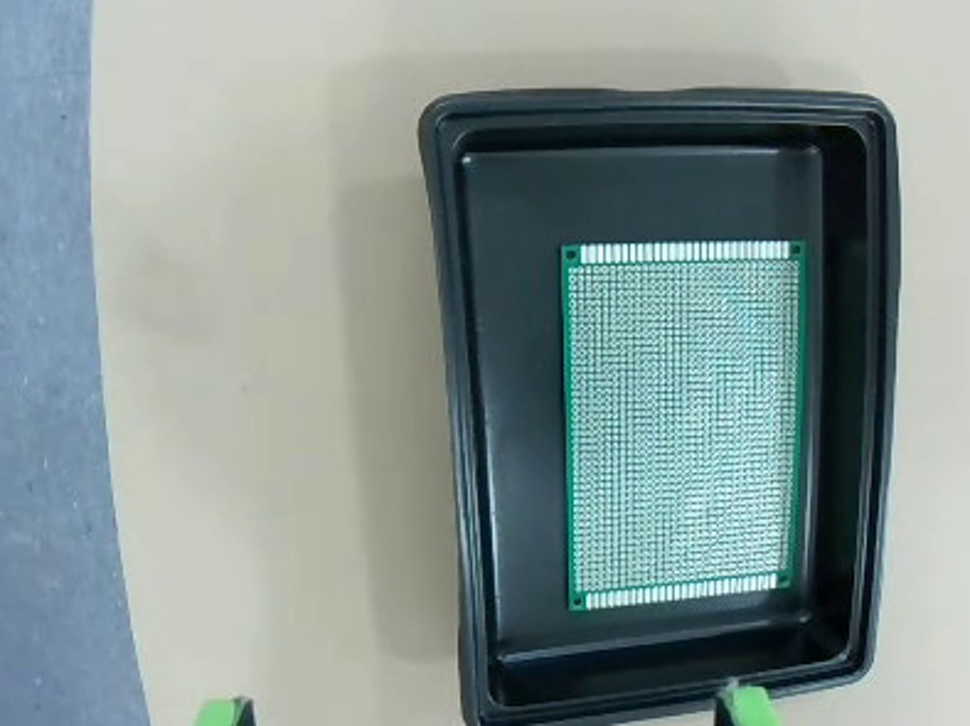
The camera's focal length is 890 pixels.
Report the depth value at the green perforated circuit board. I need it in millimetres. 276 mm.
